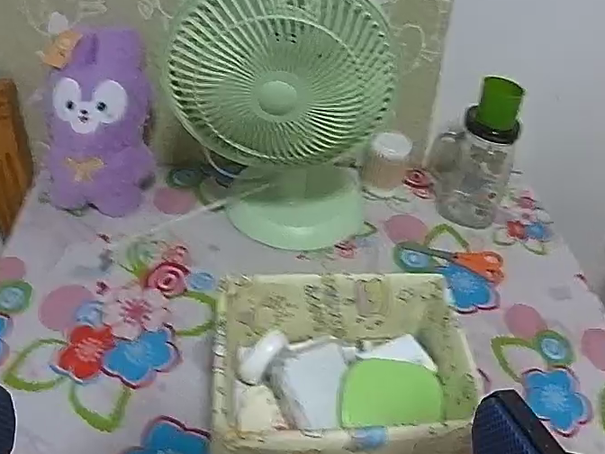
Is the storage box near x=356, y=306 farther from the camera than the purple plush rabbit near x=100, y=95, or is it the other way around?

Of the storage box near x=356, y=306 and the purple plush rabbit near x=100, y=95, the one sitting further away is the purple plush rabbit.

